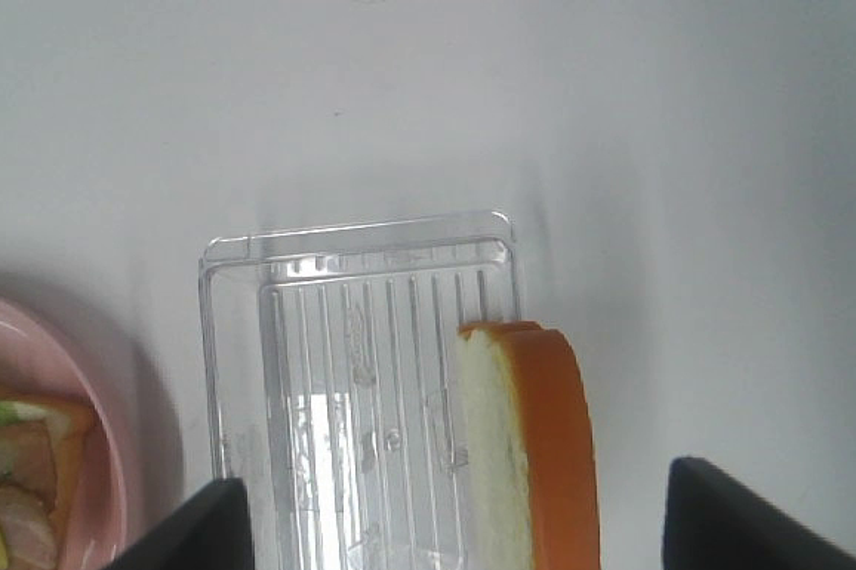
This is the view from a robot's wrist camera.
Q: What's the sideways correction so the jaws line up with the sandwich near <27, 437>?
A) right 17.9 centimeters
B) left 17.9 centimeters
A: B) left 17.9 centimeters
Q: Please say whether the plate near <18, 351> lies to the right of the robot's hand.
A) No
B) Yes
A: A) No
Q: How far forward is the sandwich near <27, 437>, measured from the fingertips along where the gripper points?
A) 7.6 centimeters
B) 4.8 centimeters
C) 19.2 centimeters
D) 12.1 centimeters
A: C) 19.2 centimeters
